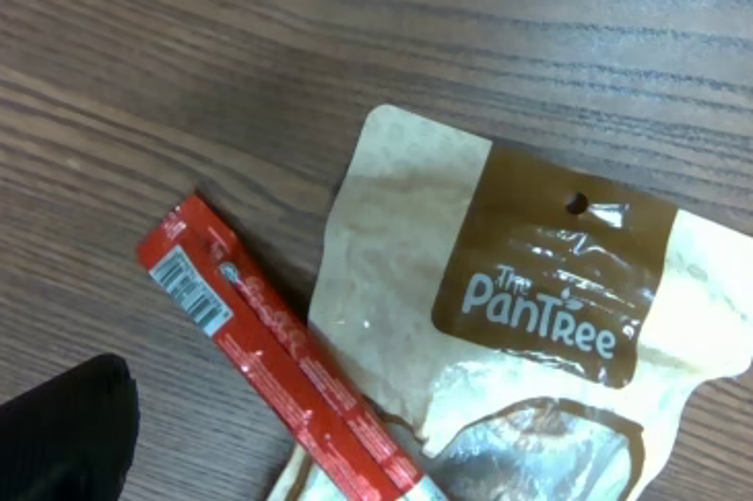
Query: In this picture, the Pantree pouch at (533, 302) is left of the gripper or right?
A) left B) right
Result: B
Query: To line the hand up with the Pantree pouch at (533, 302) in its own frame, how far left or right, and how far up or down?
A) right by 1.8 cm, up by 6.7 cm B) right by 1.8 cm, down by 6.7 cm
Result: B
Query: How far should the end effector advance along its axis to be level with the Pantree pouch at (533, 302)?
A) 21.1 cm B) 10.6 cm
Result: B
